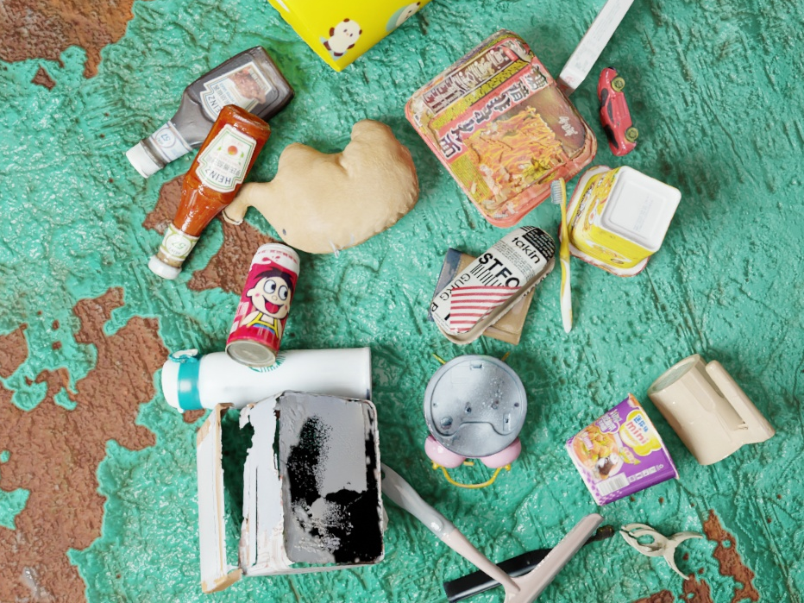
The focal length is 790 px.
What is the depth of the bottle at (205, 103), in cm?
90.0
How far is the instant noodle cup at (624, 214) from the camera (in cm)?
90.8
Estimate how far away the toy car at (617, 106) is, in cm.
95.1
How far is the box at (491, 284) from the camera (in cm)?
90.4
